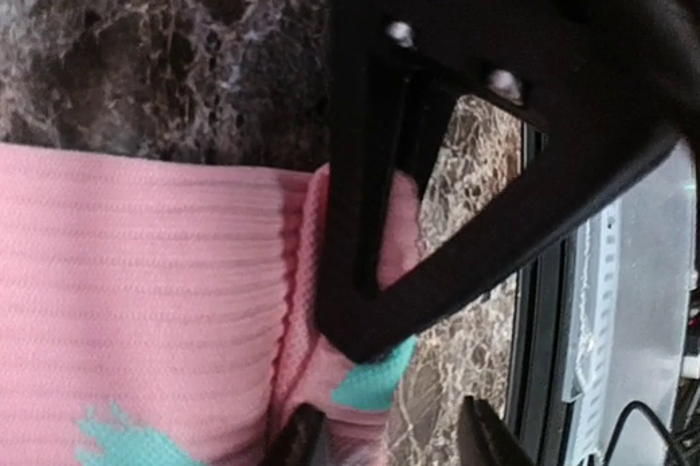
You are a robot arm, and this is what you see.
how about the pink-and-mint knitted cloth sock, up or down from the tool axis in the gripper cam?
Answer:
Up
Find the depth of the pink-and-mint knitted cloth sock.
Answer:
Approximately 6.8 centimetres
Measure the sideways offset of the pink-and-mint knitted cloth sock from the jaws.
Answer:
Left by 4.3 centimetres
